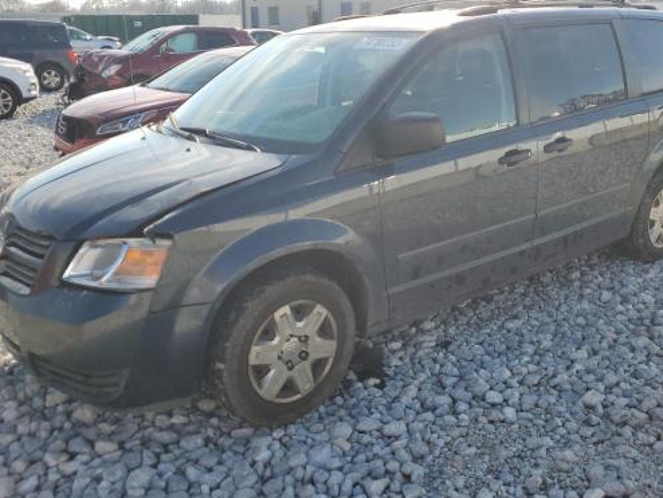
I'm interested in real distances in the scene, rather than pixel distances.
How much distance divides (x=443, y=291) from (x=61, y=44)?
15816 mm

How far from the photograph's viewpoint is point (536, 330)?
4.15 m

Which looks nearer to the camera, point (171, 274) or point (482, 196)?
point (171, 274)

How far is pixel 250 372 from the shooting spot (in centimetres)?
311

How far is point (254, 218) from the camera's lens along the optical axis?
3.00m

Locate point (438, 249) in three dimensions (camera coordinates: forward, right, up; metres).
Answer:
(3.63, 0.56, 0.00)

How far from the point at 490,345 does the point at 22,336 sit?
2.45 m

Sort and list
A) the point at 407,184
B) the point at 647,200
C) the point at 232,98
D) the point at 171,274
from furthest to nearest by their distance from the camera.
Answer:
the point at 647,200, the point at 232,98, the point at 407,184, the point at 171,274

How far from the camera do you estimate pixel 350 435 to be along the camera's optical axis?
3211 millimetres

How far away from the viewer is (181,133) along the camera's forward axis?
3894mm

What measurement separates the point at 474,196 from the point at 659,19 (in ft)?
8.22

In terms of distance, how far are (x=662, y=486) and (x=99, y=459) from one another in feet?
7.77

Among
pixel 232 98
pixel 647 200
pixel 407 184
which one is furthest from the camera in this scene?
pixel 647 200

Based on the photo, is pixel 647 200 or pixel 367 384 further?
pixel 647 200

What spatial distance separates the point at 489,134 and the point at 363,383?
4.96 ft

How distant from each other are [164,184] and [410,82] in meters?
1.33

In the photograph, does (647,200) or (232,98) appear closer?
(232,98)

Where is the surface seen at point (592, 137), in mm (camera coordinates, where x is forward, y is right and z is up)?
(4276, 1640, 700)

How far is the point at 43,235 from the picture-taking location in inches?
119

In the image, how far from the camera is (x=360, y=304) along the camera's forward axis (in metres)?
3.46

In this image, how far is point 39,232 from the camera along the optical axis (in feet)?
10.0

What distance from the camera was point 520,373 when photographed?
3686 millimetres

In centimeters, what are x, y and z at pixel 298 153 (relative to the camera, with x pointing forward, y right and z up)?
(329, -16, 45)
